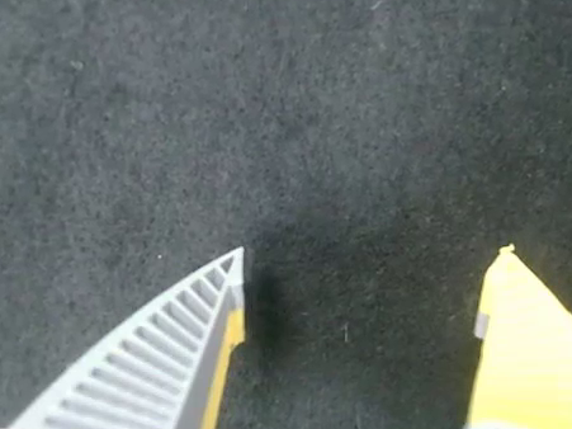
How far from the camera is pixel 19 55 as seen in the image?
12.6 cm

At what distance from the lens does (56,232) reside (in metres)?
0.131

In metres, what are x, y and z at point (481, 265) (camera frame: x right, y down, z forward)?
(0.046, 0.012, 0.139)

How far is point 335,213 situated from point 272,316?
0.028 metres

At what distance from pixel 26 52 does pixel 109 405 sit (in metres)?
0.083

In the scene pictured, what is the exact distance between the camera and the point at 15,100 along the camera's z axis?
0.127m

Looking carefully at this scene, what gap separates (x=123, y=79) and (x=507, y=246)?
98 millimetres

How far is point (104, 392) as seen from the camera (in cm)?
8.5

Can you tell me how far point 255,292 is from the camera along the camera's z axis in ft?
0.446

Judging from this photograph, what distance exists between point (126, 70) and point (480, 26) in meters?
0.082

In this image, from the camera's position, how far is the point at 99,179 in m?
0.130

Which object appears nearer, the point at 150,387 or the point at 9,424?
the point at 150,387

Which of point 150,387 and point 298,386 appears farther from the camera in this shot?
point 298,386

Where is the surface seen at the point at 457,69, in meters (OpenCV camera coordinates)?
(0.040, -0.034, 0.134)

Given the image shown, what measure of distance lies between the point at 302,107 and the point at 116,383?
73 millimetres

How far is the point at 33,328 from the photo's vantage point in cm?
13.3

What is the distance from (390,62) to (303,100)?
2.2cm

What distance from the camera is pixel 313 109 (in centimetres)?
13.2

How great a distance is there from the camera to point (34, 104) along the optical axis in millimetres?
128

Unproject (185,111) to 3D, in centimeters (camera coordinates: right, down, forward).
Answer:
(-2.3, -2.4, 13.0)
